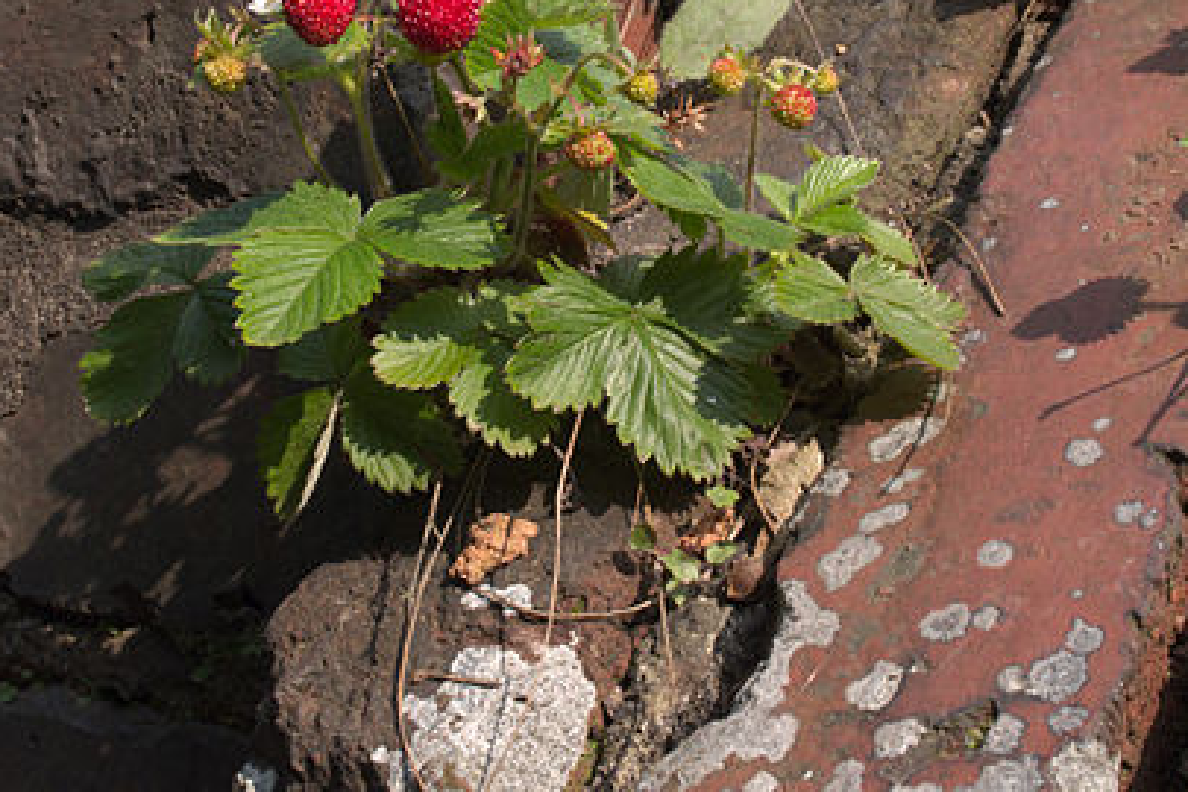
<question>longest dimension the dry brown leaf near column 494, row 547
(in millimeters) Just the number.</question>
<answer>18</answer>
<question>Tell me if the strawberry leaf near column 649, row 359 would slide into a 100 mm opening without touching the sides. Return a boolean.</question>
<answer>True</answer>
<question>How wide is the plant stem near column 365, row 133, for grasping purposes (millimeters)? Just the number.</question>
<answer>3</answer>
